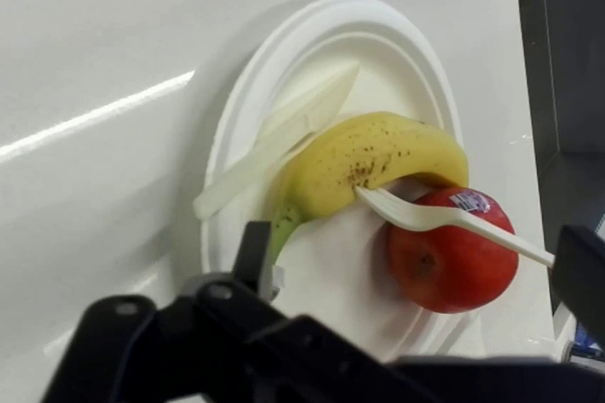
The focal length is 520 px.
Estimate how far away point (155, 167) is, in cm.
21.5
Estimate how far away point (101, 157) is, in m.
0.20
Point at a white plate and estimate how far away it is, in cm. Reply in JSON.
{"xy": [344, 11], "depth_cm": 27.5}
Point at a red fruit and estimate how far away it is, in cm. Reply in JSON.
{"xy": [452, 261], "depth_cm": 29.6}
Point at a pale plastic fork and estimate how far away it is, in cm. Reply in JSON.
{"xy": [422, 217], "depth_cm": 27.9}
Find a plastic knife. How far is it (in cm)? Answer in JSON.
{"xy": [272, 148], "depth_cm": 24.4}
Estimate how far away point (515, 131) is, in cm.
48.6
